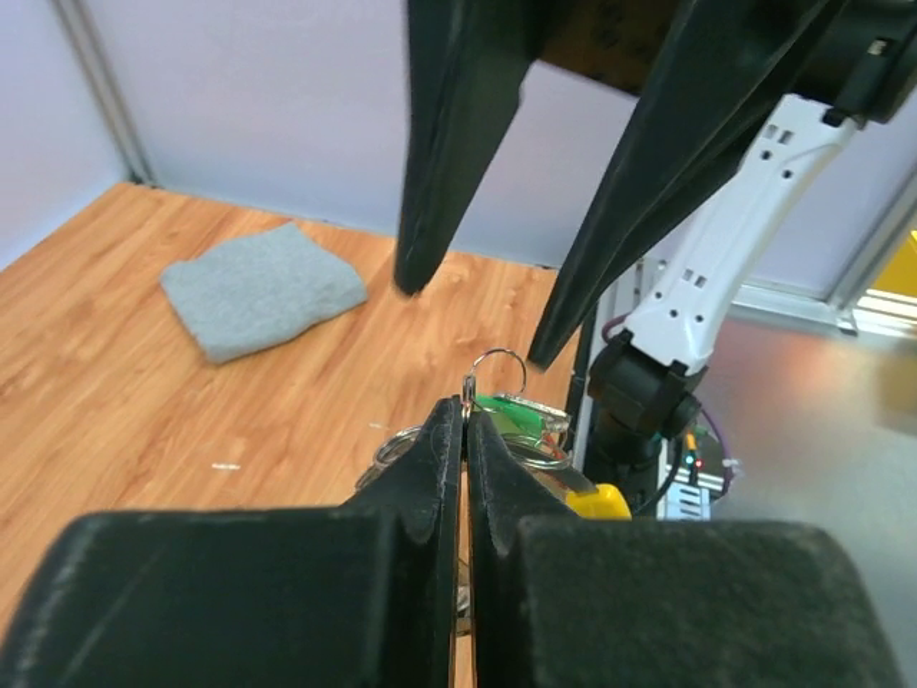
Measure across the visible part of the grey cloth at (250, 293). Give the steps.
True span ≈ 19.1 cm
Opposite edges: (183, 322), (338, 256)
Span in the image = sqrt((338 - 183)^2 + (322 - 256)^2) = 168 px
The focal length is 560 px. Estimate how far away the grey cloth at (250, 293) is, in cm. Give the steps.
Depth = focal length * true span / span in the image = 560 * 19.1 / 168 = 63.7 cm
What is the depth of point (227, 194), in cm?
86.4
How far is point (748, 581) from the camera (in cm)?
3.2
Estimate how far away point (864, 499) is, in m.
0.525
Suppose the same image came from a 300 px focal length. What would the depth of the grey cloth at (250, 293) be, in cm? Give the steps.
Depth = focal length * true span / span in the image = 300 * 19.1 / 168 = 34.1 cm
